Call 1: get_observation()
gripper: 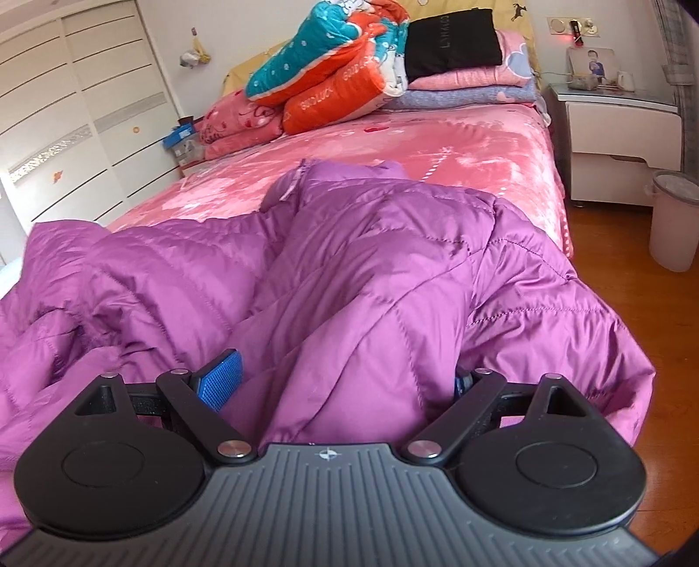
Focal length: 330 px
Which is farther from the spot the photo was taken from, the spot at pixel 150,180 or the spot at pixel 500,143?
the spot at pixel 150,180

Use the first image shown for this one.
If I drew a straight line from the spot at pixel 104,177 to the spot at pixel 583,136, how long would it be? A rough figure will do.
273 cm

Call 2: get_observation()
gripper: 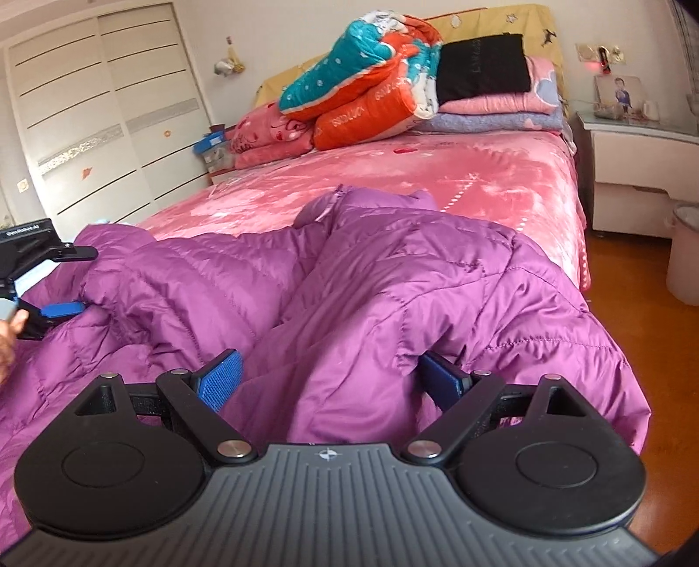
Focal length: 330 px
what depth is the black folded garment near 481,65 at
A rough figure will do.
85 cm

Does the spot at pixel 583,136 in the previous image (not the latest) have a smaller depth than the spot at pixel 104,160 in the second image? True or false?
true

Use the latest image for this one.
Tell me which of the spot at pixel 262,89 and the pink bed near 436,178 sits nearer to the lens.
the pink bed near 436,178

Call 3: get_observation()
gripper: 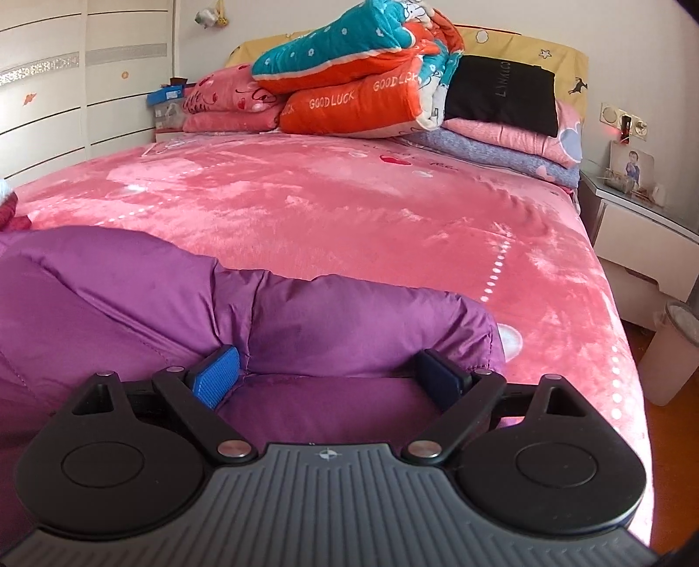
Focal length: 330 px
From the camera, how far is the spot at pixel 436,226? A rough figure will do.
42 cm

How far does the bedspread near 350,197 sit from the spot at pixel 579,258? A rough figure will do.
36 cm

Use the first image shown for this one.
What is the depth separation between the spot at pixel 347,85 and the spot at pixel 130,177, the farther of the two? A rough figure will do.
104 cm

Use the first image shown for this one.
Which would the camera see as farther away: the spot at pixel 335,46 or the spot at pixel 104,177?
the spot at pixel 104,177

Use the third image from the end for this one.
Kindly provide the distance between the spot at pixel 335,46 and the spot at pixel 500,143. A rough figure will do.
66 cm

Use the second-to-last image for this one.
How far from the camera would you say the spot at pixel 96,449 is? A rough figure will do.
5 cm

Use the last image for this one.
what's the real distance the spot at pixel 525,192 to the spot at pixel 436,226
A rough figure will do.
39 cm

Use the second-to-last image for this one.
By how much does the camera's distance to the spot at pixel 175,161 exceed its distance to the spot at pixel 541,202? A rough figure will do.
180 cm

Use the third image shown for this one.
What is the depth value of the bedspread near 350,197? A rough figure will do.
49 cm

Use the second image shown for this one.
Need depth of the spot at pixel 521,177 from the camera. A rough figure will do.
52 cm

